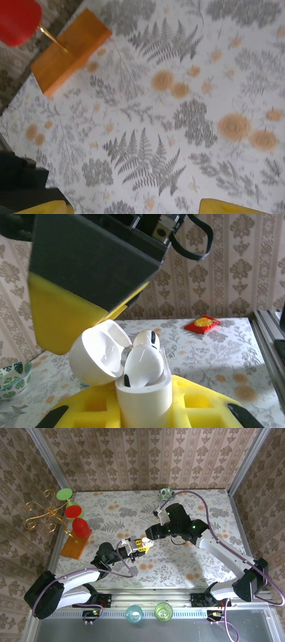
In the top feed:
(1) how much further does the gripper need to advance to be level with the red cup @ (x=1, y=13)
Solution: 25.9 cm ahead.
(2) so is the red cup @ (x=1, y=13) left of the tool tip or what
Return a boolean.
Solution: True
